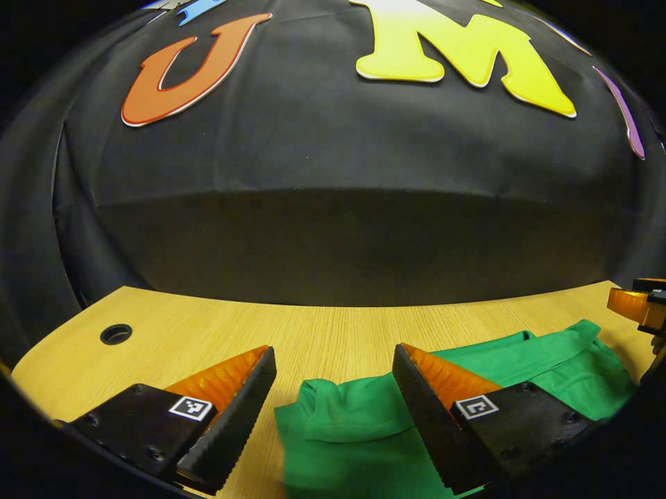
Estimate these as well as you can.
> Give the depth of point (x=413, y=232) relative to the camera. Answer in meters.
0.225 m.
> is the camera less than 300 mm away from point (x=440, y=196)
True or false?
True.
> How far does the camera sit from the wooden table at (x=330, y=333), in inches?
10.2 in.
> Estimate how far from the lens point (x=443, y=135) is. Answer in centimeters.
16.7 cm.
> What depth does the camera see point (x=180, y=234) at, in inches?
9.6 in.
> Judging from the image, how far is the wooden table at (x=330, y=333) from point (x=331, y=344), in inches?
0.8 in.
